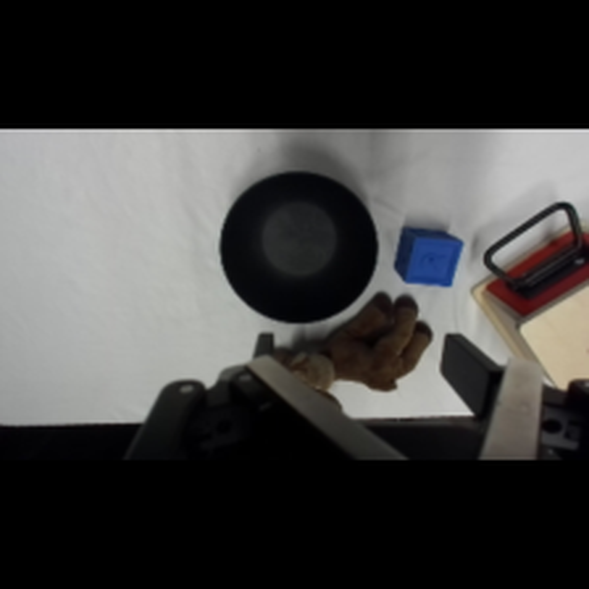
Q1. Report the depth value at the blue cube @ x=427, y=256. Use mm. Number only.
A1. 360

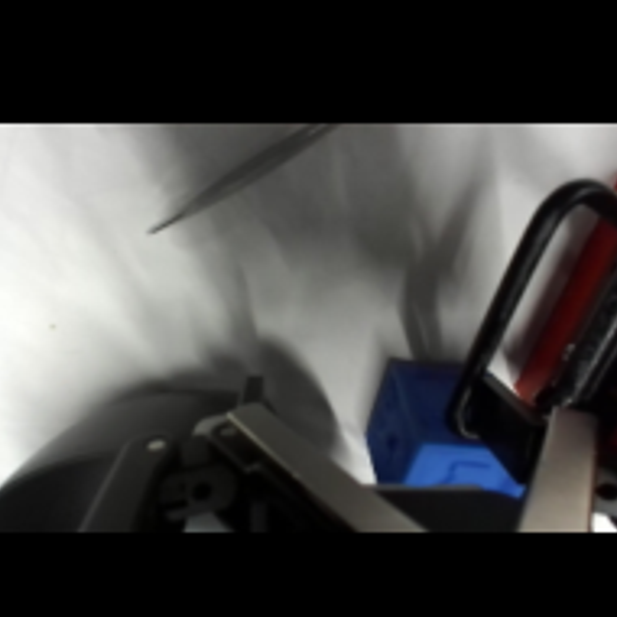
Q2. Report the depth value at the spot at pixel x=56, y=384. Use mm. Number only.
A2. 188

